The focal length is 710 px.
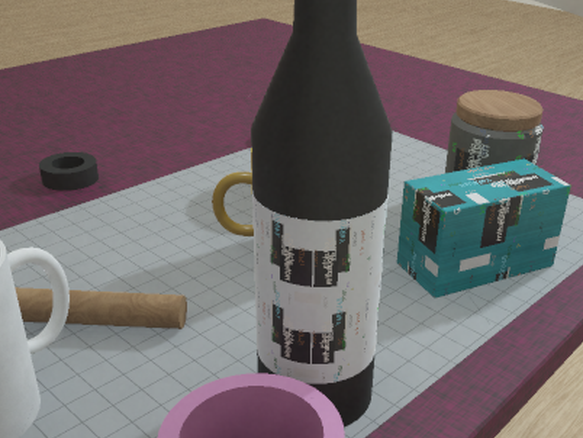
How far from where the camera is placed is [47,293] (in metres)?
0.533

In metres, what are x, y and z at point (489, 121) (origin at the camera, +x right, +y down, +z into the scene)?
(0.183, -0.090, 0.648)

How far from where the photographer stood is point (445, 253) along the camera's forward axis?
1.813 ft

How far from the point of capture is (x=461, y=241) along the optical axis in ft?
1.818

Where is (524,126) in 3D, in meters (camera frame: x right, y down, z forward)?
(0.216, -0.086, 0.649)

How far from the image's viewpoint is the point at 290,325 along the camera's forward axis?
0.406 metres

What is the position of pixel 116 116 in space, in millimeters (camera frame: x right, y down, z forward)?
(-219, -128, 933)

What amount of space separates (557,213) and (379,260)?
0.254 m

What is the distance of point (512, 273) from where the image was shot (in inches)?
23.49

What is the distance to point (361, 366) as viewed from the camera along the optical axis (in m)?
0.429

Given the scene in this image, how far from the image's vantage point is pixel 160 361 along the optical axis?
1.650 feet

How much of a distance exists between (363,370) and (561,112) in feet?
2.254

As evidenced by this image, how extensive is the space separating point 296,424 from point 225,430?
0.139ft

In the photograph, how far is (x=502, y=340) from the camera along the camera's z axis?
0.522m

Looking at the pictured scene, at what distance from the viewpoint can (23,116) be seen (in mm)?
927

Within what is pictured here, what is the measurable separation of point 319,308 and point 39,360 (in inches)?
8.81
